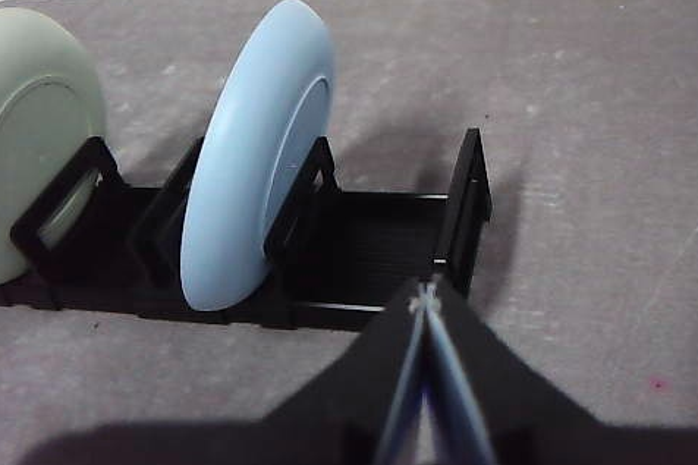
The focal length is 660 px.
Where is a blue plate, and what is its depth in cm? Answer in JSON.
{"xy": [273, 107], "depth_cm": 33.7}
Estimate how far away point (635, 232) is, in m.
0.450
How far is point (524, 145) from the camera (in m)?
0.537
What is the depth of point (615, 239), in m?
0.448
